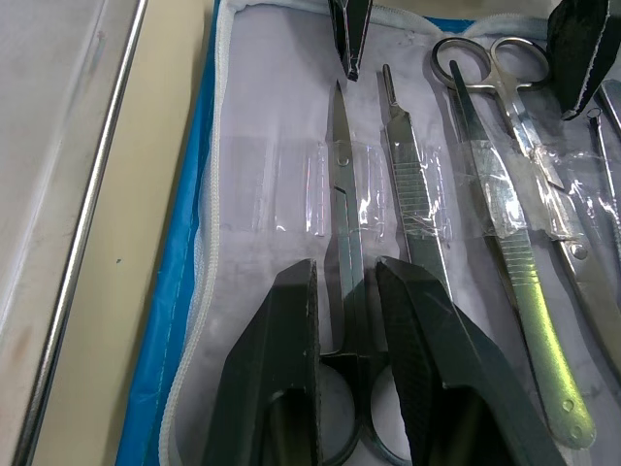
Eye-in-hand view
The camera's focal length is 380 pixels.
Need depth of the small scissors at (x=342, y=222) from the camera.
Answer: 4.4 in
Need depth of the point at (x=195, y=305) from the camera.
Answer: 3.8 in
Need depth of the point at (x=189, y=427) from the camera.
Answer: 3.4 in
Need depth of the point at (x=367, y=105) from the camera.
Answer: 5.2 in
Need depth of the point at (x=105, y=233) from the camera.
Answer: 4.3 in
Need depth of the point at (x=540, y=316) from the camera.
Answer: 3.9 in
